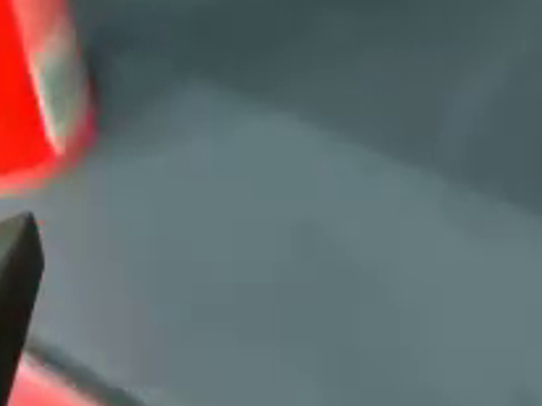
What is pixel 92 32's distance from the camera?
354 mm

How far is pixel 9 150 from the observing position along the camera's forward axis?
0.277 m

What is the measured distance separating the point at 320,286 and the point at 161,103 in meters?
0.104

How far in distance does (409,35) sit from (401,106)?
0.151ft

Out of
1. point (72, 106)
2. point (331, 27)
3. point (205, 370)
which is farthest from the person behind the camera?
point (331, 27)

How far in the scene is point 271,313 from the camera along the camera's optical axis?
0.250m

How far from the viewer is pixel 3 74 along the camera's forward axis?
25.8cm

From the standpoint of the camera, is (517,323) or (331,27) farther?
(331,27)

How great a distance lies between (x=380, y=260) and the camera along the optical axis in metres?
0.264

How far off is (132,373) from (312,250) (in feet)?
0.225

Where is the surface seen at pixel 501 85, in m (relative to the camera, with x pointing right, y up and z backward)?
(0.088, 0.045, -0.325)

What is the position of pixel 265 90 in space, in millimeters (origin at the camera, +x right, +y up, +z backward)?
(-1, 42, -325)

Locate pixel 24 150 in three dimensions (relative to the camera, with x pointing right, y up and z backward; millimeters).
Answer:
(-78, 16, -279)

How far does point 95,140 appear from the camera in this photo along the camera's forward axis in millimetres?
306

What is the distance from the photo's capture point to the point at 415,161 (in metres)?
0.296

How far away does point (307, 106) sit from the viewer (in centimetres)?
31.8

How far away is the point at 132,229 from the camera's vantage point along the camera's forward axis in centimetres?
27.5

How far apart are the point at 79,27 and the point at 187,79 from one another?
57 millimetres

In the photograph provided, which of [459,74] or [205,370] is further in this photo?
[459,74]

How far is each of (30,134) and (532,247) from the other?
0.535ft

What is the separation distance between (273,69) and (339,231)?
0.089m

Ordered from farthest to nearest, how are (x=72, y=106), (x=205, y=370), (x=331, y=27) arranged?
(x=331, y=27) → (x=72, y=106) → (x=205, y=370)
